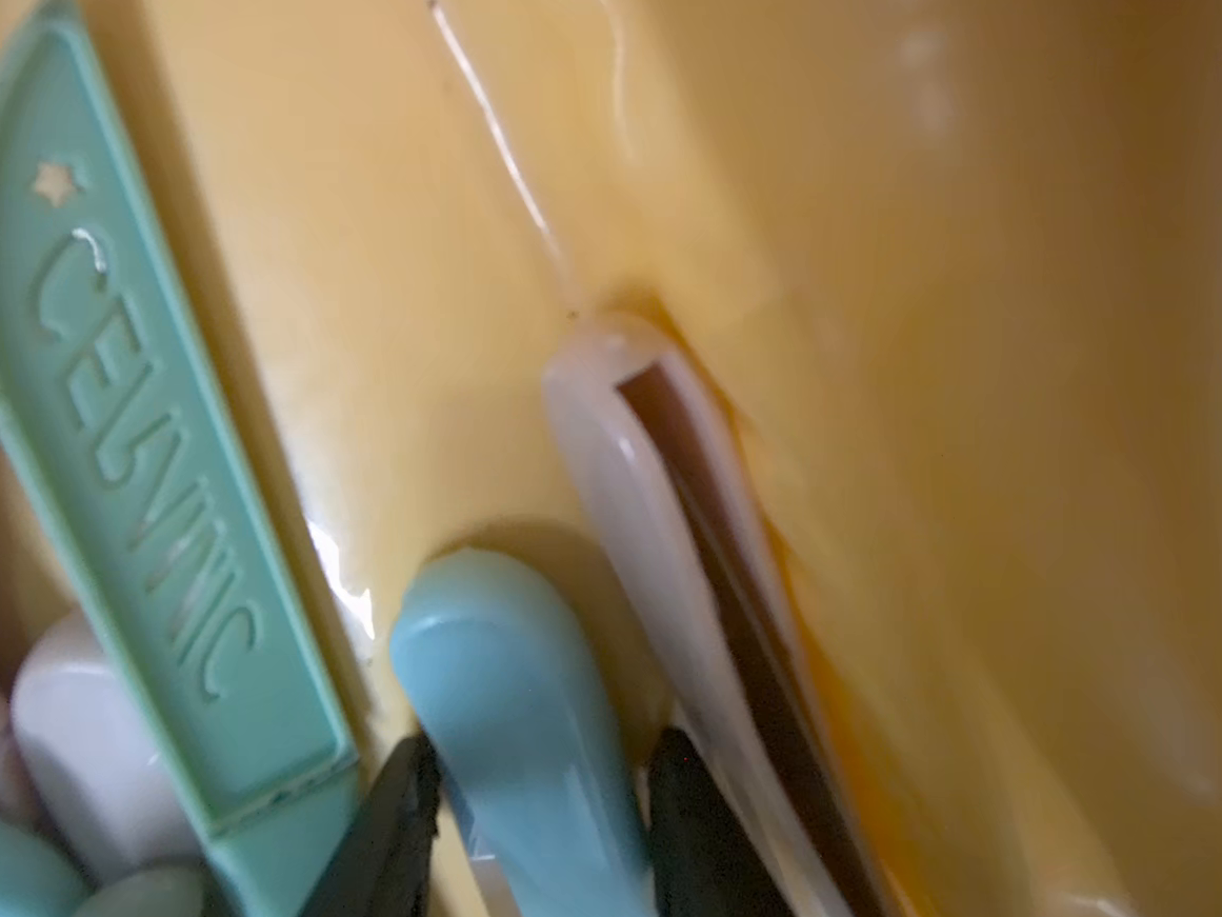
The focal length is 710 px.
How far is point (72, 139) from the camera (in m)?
0.069
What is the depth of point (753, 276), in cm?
7.9
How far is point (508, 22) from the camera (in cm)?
7.0
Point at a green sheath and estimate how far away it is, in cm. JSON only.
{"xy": [142, 446], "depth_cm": 7.6}
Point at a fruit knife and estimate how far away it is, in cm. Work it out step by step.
Location: (516, 731)
Edges: (467, 818), (622, 754)
Apparent span = √((622 - 467)² + (818 - 754)²) = 168 px
True span ≈ 2.0 cm
Distance from the camera = focal length × true span / apparent span = 710 × 2.0 / 168 = 8.5 cm
